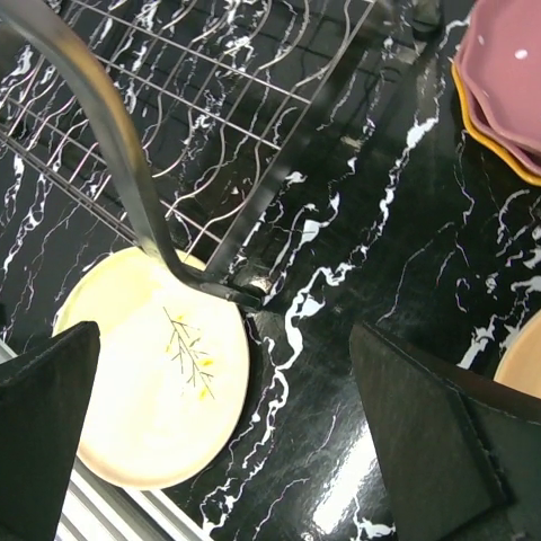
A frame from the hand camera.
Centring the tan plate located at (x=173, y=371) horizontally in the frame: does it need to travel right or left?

Right

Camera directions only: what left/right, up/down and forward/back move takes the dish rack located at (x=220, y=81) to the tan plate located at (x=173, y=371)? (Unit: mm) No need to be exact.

Left 40 mm, down 268 mm, back 40 mm

